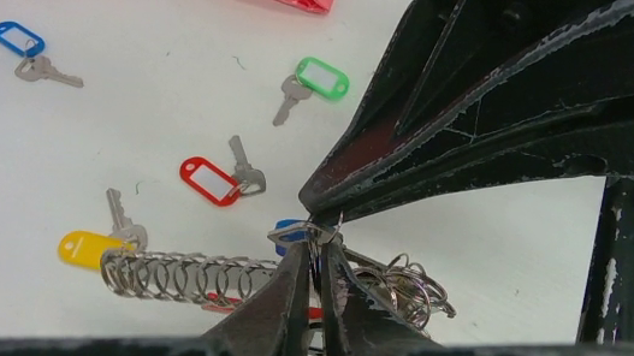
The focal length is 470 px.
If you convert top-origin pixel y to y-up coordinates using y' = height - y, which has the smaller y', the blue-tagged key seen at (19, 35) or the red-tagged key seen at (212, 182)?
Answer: the red-tagged key
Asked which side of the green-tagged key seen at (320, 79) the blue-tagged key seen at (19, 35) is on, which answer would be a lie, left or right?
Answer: right
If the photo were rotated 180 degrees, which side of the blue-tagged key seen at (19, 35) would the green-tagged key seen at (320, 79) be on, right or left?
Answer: left
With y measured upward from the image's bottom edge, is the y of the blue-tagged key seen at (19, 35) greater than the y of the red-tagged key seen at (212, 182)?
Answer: yes
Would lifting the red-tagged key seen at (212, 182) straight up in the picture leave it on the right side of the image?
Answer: no
